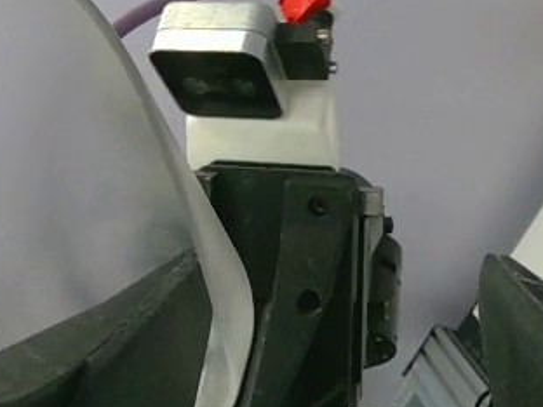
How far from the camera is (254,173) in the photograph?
24.9 cm

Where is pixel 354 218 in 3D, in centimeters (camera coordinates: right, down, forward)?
(2.9, 0.5, 23.4)

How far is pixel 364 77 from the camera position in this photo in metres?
0.819

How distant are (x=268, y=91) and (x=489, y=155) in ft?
2.333

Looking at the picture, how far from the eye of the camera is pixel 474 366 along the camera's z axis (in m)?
0.869

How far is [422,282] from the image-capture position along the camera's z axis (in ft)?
3.095

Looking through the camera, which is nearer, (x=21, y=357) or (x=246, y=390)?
(x=21, y=357)

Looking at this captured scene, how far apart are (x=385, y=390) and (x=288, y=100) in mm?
826

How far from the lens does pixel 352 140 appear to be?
847 mm

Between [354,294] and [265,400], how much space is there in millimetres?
53

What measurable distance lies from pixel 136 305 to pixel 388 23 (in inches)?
29.36

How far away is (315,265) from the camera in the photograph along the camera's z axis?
0.746 feet

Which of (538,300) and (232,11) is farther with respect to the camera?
(232,11)

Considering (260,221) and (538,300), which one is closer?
(538,300)

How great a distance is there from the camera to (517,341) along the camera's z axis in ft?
0.352

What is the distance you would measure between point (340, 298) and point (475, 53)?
26.53 inches

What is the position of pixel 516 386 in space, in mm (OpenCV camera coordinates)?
(40, 30, 109)

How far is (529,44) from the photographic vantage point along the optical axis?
841 millimetres

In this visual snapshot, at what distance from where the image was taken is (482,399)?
825mm

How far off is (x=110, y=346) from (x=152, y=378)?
15 mm

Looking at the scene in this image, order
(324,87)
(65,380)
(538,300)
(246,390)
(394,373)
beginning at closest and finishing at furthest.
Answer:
1. (65,380)
2. (538,300)
3. (246,390)
4. (324,87)
5. (394,373)

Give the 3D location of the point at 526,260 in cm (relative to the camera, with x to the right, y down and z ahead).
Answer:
(33.0, 7.4, 86.0)

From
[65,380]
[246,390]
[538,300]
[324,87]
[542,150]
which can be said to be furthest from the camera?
[542,150]
